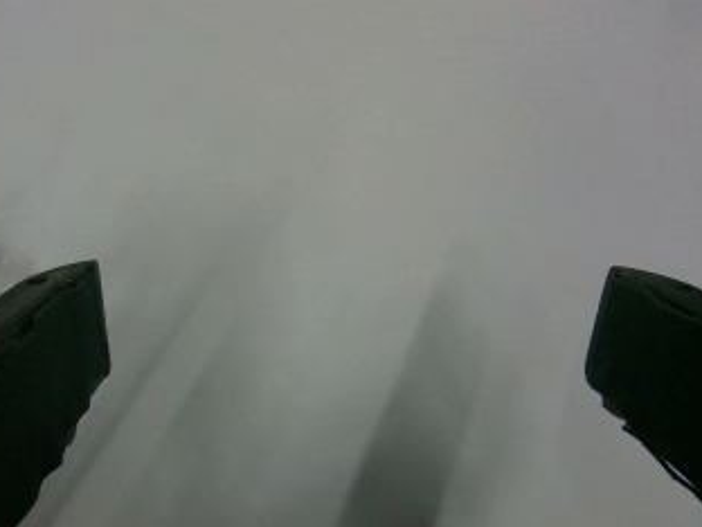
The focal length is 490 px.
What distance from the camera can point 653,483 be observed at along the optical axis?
13.6 centimetres

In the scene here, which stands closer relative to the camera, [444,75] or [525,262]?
[525,262]

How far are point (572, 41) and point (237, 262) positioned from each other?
178mm

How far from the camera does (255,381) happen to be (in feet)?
0.409

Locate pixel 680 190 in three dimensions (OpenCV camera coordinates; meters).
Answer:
(0.119, -0.027, 0.190)

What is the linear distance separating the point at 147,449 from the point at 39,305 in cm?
5.9

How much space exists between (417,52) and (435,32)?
0.053 feet

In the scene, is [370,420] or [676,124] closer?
[370,420]

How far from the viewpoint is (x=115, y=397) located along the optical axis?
115 millimetres

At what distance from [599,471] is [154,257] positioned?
13.3 centimetres

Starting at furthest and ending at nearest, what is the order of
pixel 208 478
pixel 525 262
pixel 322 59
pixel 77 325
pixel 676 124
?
pixel 676 124 > pixel 322 59 > pixel 525 262 > pixel 208 478 > pixel 77 325

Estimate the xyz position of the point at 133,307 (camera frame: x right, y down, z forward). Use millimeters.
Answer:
(-58, 12, 126)

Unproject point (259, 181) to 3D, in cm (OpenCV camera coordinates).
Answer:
(-2.9, -2.6, 15.3)

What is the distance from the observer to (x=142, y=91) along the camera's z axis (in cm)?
15.9

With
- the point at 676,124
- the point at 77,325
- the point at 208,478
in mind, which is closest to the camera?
the point at 77,325

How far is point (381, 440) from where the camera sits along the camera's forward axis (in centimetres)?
12.5

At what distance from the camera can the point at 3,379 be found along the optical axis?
2.31 inches

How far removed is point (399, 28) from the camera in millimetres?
200

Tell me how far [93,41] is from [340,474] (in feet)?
0.540

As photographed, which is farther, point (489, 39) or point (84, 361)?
point (489, 39)

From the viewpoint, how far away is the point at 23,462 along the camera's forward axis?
0.063 meters

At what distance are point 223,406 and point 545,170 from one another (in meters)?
0.136

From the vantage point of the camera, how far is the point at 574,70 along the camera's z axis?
8.25 inches
